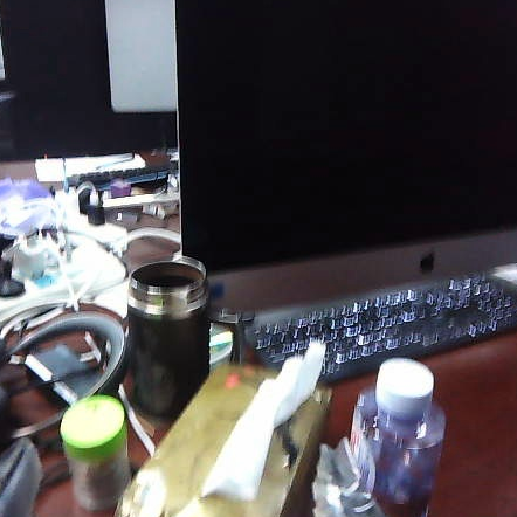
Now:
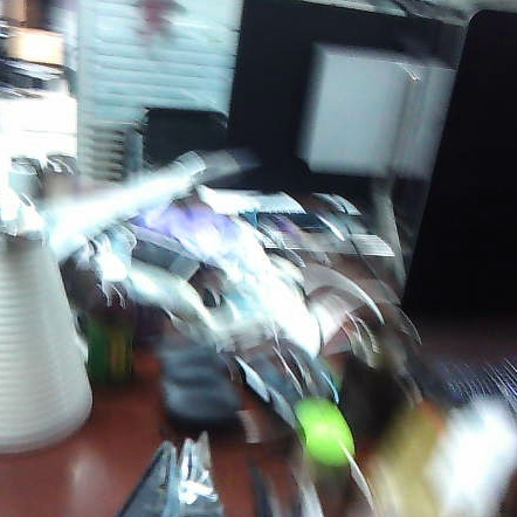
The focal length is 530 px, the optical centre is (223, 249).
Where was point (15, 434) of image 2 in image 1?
out of view
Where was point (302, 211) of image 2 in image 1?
[141, 166]
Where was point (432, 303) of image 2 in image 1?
[221, 228]
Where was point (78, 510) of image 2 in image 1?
out of view
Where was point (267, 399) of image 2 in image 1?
[48, 378]
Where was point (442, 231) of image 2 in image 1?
[210, 138]
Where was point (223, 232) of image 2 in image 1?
[28, 196]
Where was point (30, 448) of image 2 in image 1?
out of view
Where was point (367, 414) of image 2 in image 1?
[159, 371]
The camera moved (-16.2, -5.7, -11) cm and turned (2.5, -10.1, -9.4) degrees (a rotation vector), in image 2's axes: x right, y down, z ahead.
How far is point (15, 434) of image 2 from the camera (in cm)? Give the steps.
In image 1: out of view, so can't triangulate
Depth ≈ 59.4 cm
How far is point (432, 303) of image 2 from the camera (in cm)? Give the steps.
In image 1: (221, 228)
Lens distortion: small
Corrected for the turn = (221, 228) rotated by (-2.5, 10.1, 9.4) degrees = (317, 259)
Disparity in x = 317 - 432 = -115 px
Pixels from centre = 317 - 223 = 94 px
Depth = (focal length · move right - pixels from centre · move ahead) / disparity = (530 · (-16.2) - 94 · (-11)) / (-115) = (-8586 - (-1034)) / (-115) = -7552 / (-115) = 65.7 cm
